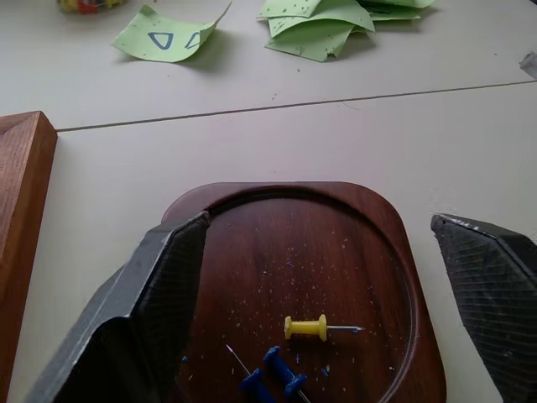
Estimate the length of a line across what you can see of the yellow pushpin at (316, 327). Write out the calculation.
Real span ≈ 2.7 cm
Edges: (285, 325), (361, 330)
Span in the image = √((361 − 285)² + (330 − 325)²) = 76 px
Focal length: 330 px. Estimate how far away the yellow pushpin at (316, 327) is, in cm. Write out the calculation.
Depth = focal length × real span / span in the image = 330 × 2.7 / 76 = 11.7 cm
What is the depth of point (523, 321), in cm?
6.3
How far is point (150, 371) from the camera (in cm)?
6.2
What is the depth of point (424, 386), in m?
0.102
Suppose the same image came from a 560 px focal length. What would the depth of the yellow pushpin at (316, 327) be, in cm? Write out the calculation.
Depth = focal length × real span / span in the image = 560 × 2.7 / 76 = 19.9 cm
